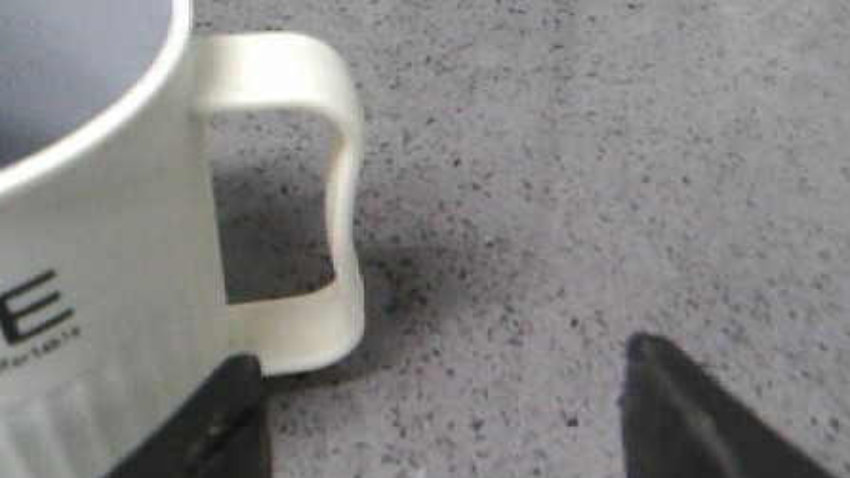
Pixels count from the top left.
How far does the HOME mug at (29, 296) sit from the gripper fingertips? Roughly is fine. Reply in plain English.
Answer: Looks like 2 inches.
